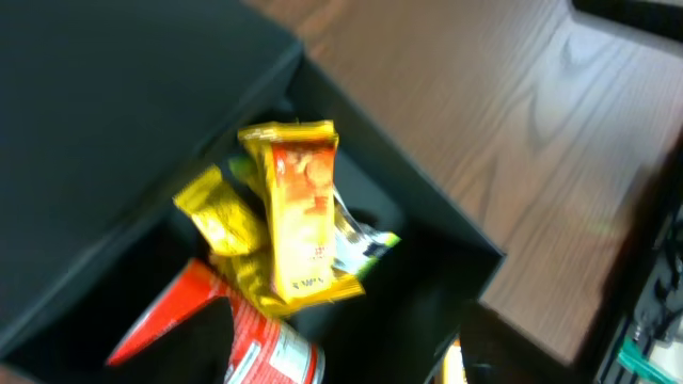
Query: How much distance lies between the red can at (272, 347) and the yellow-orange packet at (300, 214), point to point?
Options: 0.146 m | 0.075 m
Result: 0.075 m
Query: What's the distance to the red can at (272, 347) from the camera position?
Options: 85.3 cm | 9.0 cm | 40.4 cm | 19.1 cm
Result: 19.1 cm
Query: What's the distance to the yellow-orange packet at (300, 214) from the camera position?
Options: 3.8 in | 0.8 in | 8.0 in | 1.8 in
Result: 8.0 in
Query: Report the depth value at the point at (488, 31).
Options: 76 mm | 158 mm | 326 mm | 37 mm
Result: 326 mm
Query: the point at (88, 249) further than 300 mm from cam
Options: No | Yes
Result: No
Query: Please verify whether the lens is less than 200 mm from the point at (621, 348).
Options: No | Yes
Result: No
